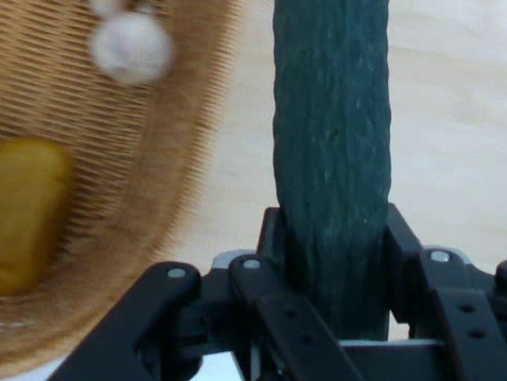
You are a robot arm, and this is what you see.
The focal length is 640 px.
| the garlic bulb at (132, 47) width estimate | 46 mm |
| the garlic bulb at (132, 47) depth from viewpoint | 391 mm |
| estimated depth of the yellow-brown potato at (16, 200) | 367 mm |
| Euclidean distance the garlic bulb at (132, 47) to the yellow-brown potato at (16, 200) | 113 mm |
